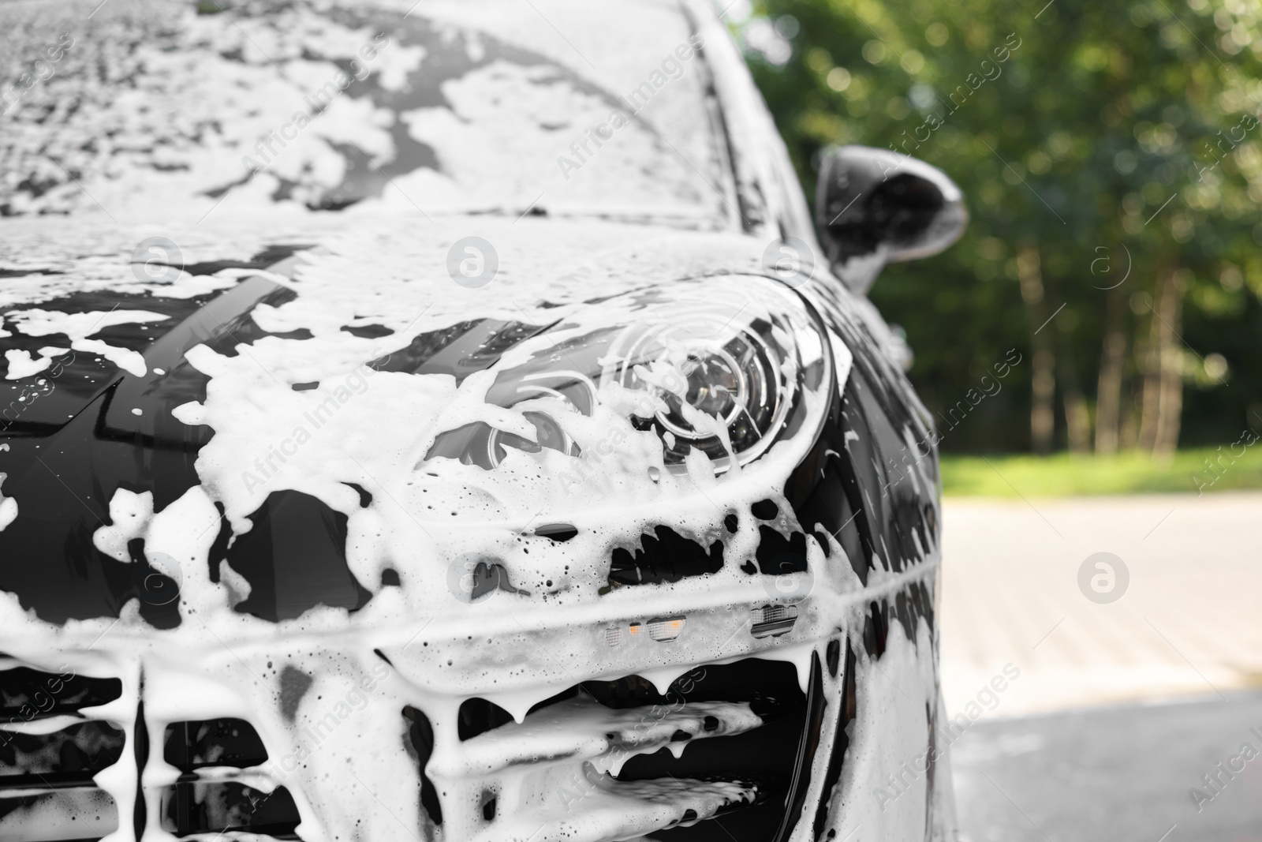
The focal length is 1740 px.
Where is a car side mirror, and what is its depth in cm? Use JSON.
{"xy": [883, 211], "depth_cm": 296.5}
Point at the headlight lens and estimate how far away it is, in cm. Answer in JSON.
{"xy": [662, 374], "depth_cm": 202.8}
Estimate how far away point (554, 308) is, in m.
2.132
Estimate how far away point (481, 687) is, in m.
1.894
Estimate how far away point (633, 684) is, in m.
1.936
